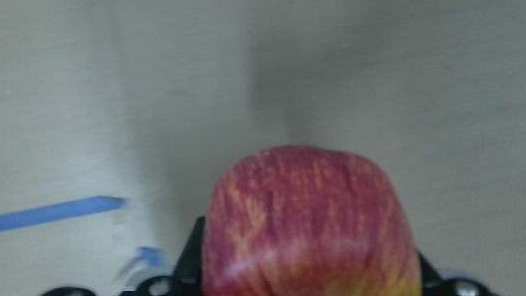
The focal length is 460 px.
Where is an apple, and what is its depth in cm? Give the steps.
Pixel: (310, 252)
Opposite edges: (203, 239), (412, 239)
Size in the image = 412 - 203 = 209 px
Actual size: about 5.4 cm
Depth = focal length * actual size / size in the image = 460 * 5.4 / 209 = 11.9 cm
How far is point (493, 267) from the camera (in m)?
0.24
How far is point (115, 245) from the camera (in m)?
0.24
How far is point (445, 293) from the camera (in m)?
0.11
